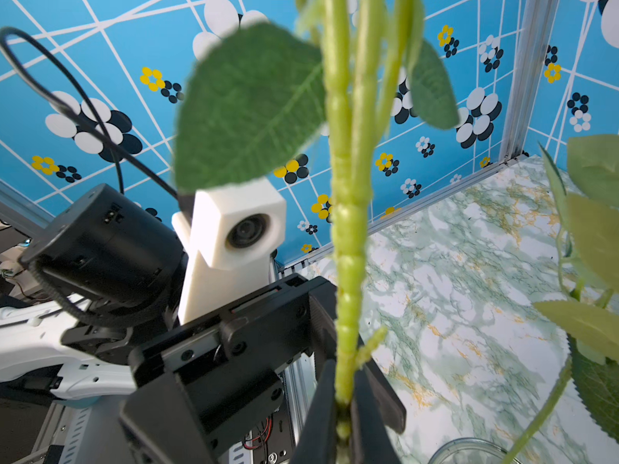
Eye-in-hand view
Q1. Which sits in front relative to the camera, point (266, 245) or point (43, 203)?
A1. Point (266, 245).

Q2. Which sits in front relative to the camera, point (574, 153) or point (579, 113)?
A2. Point (574, 153).

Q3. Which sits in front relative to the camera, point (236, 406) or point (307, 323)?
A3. Point (236, 406).

